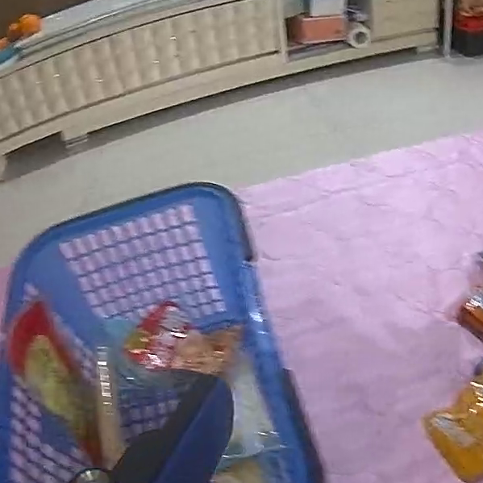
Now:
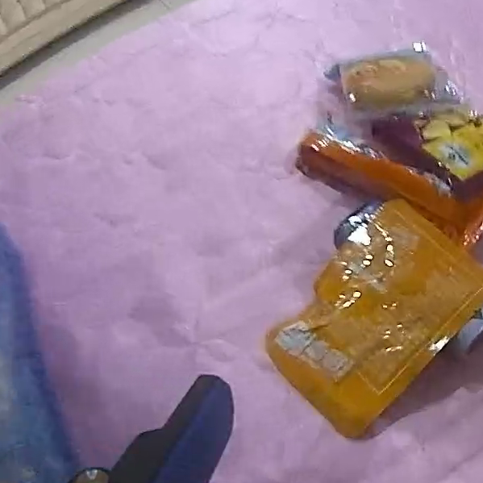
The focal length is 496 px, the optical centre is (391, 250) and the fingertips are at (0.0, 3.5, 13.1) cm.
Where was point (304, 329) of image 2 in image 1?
[449, 418]
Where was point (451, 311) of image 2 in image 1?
out of view
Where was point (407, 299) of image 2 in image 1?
out of view
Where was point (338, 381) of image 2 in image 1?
[464, 450]
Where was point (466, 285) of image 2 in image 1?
out of view
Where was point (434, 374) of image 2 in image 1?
out of view
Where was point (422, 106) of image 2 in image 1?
out of view
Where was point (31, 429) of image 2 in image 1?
[288, 444]
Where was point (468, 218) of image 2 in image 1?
out of view
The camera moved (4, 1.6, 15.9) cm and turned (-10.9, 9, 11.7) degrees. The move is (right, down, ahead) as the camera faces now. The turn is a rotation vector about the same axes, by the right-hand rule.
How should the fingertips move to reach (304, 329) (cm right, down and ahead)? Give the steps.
In image 1: (449, 418)
Lens distortion: too large to triangulate
Depth by eye ≈ 19.9 cm
Right of the camera = (x - centre x) × depth / focal length = (304 - 391) × 19.9 / 496 = -3.5 cm
Down from the camera = (y - centre y) × depth / focal length = (329 - 250) × 19.9 / 496 = 3.2 cm
Offset = (right, down, depth) - fingertips = (-3.5, 3.2, 19.9) - (0.0, 3.5, 13.1) = (-3.5, -0.3, 6.8) cm
Between the fingers? no
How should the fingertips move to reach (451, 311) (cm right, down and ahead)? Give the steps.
In image 1: out of view, so can't triangulate
Depth by eye ≈ 19.2 cm
Right of the camera = (x - centre x) × depth / focal length = (451 - 391) × 19.2 / 496 = 2.3 cm
Down from the camera = (y - centre y) × depth / focal length = (311 - 250) × 19.2 / 496 = 2.4 cm
Offset = (right, down, depth) - fingertips = (2.3, 2.4, 19.2) - (0.0, 3.5, 13.1) = (2.3, -1.1, 6.1) cm
Between the fingers? no
